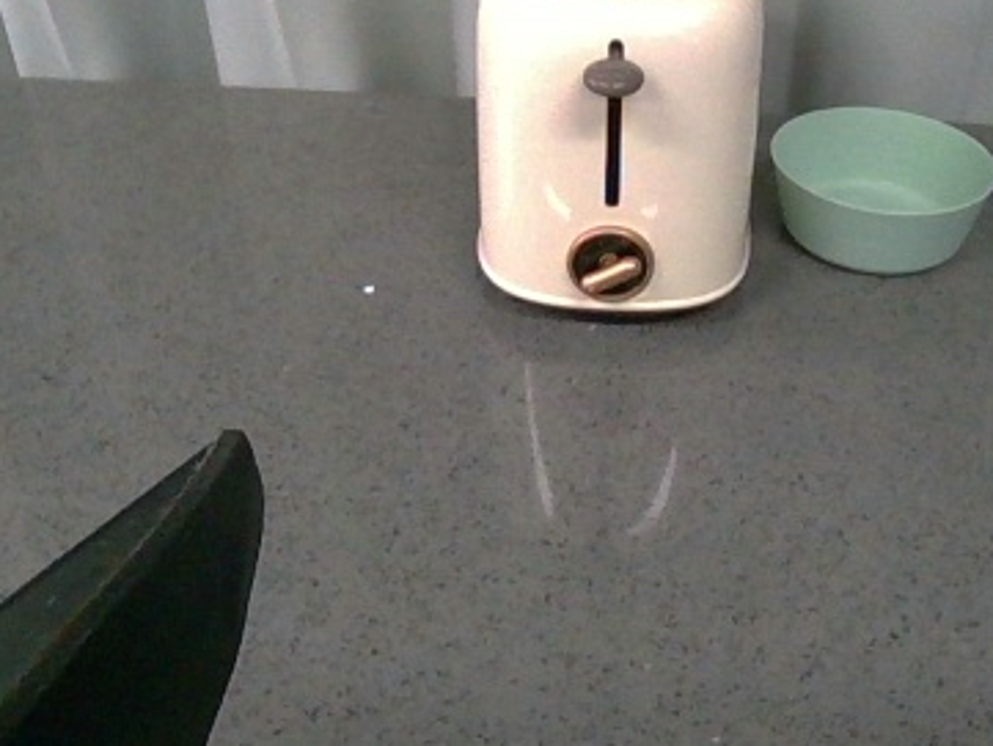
Only counting the approach direction, the toaster is forward of the fingertip plane by 34 cm.
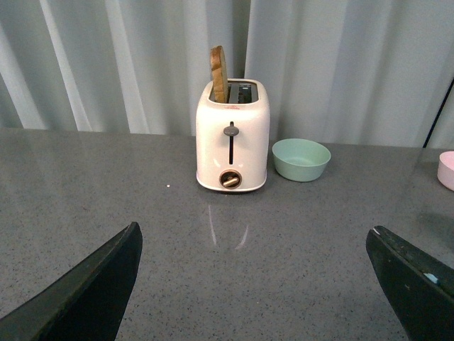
Only counting the approach direction, the toaster is forward of the fingertip plane by 33 cm.
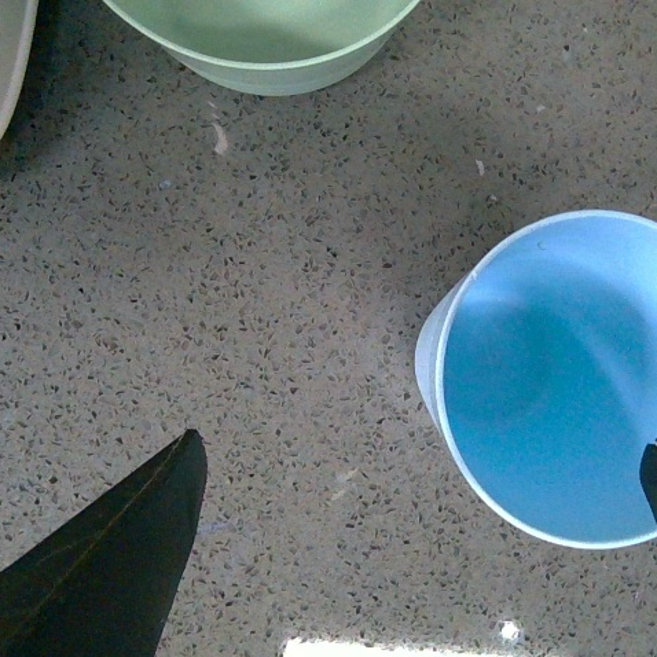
Only counting the approach direction, the green bowl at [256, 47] is forward of the fingertip plane by 15 cm.
